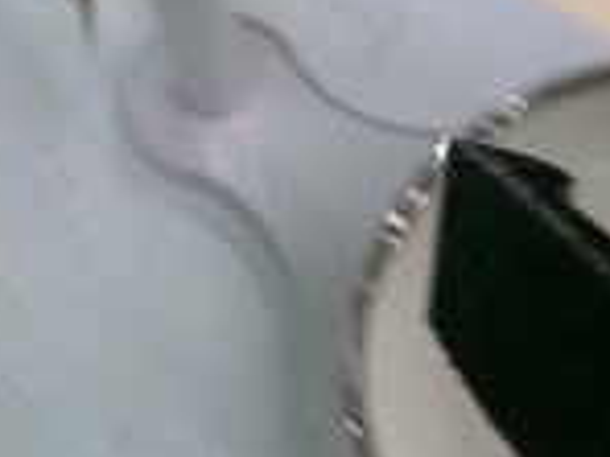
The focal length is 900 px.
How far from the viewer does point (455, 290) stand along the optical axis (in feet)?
0.40

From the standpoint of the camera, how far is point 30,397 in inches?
10.74

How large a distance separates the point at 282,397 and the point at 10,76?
148mm

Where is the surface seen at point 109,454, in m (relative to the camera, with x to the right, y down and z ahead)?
(-0.059, 0.068, 0.267)

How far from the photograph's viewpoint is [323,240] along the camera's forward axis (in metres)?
0.27

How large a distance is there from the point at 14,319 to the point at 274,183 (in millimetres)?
94

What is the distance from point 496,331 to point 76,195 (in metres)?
0.21

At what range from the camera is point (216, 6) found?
232 millimetres

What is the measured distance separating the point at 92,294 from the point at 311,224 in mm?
73

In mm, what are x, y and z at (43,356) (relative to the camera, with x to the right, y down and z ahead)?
(-83, 41, 277)

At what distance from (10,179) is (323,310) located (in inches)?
4.58

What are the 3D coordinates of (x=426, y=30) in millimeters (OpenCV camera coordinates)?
(38, -65, 306)

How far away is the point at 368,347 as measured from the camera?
202 mm

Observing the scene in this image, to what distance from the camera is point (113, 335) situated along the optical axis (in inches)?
10.96

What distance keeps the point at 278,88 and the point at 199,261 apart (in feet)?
0.20

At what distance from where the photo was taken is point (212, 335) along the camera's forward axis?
0.28m

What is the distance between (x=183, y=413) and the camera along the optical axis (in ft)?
0.89

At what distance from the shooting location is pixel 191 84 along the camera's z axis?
26.7cm
